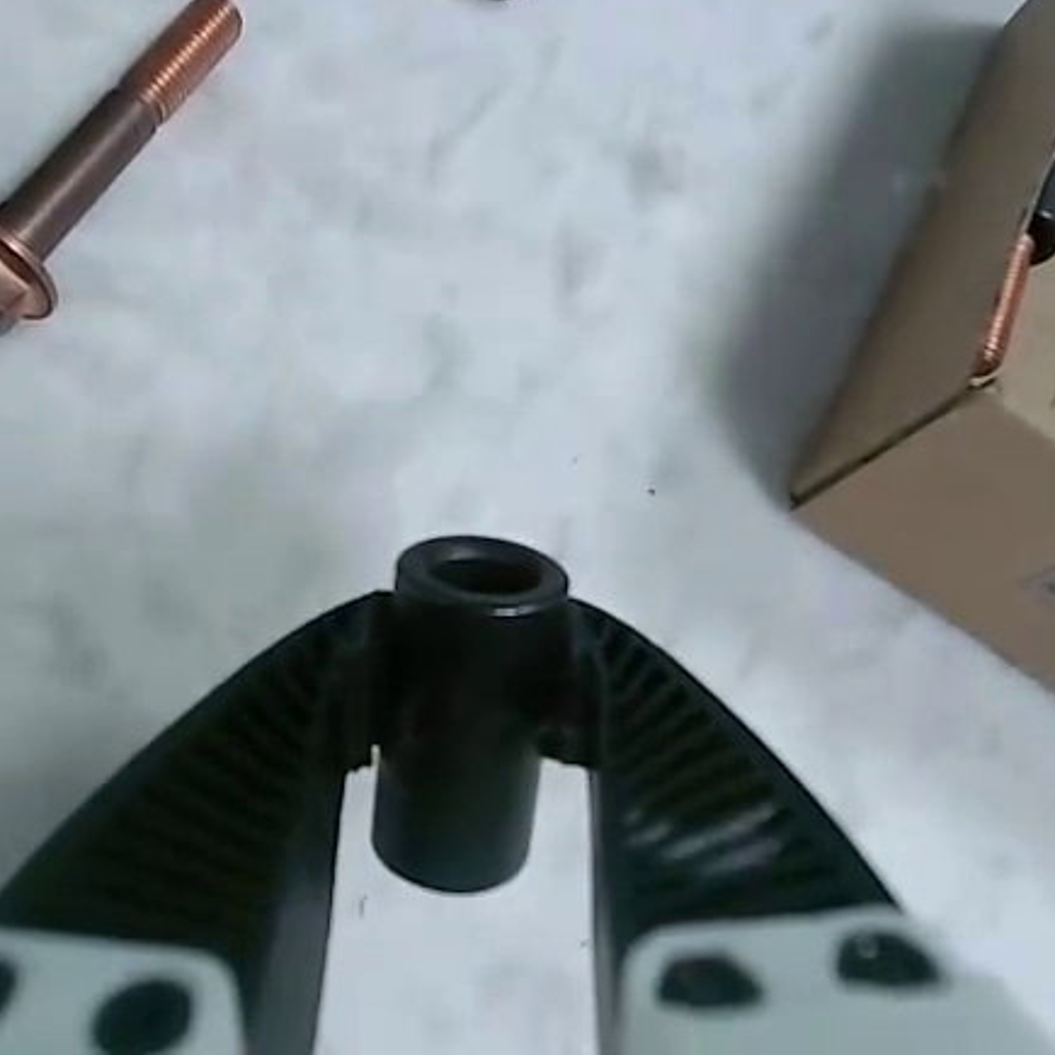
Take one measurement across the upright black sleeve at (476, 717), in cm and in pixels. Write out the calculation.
Real span ≈ 4.1 cm
Endpoints: (476, 537), (476, 891)
Span in the image = 891 − 537 = 354 px
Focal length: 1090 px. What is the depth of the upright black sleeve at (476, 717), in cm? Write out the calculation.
Depth = focal length × real span / span in the image = 1090 × 4.1 / 354 = 12.6 cm
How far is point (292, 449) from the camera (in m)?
0.173
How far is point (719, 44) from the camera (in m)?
0.231
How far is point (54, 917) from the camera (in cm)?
8.2
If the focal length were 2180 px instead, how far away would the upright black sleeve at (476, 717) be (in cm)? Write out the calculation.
Depth = focal length × real span / span in the image = 2180 × 4.1 / 354 = 25.2 cm
